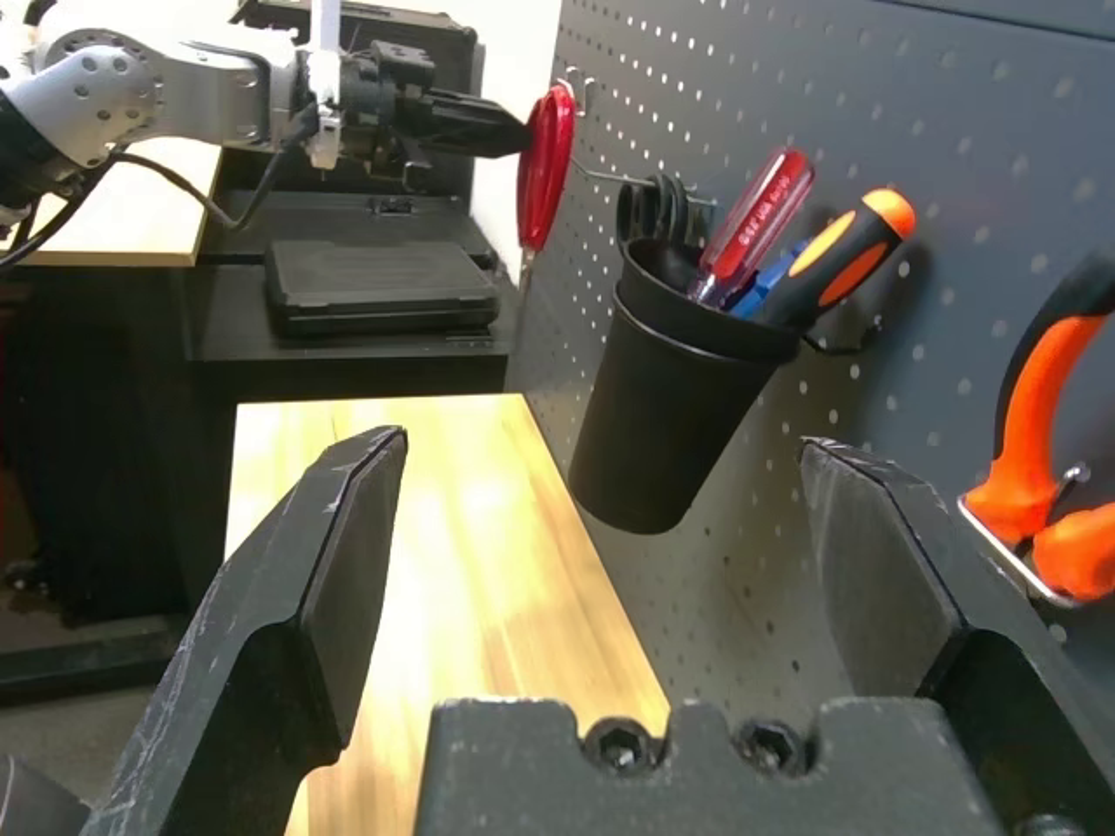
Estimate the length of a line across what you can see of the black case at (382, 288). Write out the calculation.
Real span: about 33.8 cm
Edge pixels: (267, 288), (493, 288)
Apparent span = 493 - 267 = 226 px
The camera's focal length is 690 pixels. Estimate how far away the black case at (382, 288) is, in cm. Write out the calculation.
Depth = focal length * real span / apparent span = 690 * 33.8 / 226 = 103.2 cm
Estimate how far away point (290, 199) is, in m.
1.410
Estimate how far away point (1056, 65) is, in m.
0.221
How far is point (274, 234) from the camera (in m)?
1.244
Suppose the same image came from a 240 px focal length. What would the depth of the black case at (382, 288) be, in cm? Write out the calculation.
Depth = focal length * real span / apparent span = 240 * 33.8 / 226 = 35.9 cm
